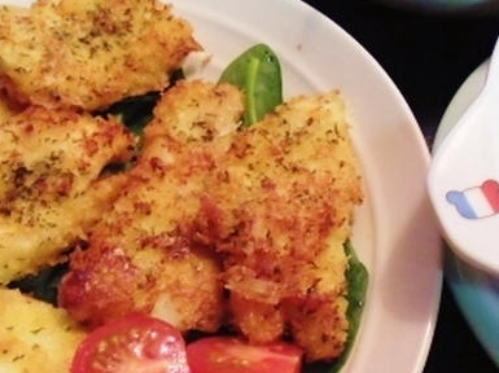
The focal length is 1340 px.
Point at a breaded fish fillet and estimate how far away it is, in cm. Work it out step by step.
Pixel: (287, 224)
Edge pixels: (281, 336), (292, 100)
Size in pixels = √((292 - 281)² + (336 - 100)²) = 236 px
Actual size ≈ 6.2 cm
Depth = focal length × actual size / size in pixels = 1340 × 6.2 / 236 = 35.2 cm
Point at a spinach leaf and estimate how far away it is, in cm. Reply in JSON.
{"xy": [323, 371], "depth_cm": 33.2}
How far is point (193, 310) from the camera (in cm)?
34.2
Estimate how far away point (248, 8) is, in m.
0.418
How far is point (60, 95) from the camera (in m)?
0.396
